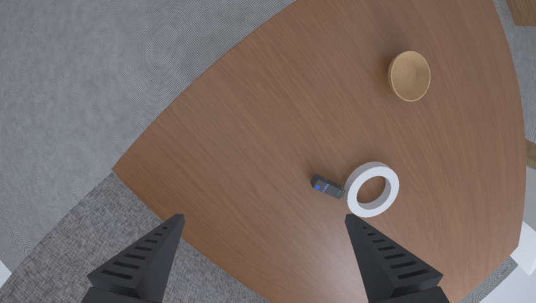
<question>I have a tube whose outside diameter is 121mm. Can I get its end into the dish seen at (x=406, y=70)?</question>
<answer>no</answer>
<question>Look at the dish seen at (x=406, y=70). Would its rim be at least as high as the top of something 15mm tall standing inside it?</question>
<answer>yes</answer>
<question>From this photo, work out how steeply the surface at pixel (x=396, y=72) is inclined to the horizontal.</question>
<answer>about 0°</answer>
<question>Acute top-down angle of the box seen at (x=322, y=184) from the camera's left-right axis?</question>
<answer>about 27°</answer>
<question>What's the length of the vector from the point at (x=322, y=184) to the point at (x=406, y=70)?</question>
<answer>about 259mm</answer>
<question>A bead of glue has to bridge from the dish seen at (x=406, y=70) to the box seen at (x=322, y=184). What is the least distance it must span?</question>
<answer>about 194mm</answer>
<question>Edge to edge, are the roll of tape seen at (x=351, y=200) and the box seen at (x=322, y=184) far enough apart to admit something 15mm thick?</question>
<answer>no</answer>
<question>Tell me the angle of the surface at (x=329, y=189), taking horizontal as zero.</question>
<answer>about 0°</answer>
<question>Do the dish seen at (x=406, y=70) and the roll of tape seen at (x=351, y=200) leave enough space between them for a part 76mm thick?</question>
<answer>yes</answer>
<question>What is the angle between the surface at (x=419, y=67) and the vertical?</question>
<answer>about 26°</answer>
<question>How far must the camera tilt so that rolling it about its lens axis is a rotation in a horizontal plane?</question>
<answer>about 21°</answer>
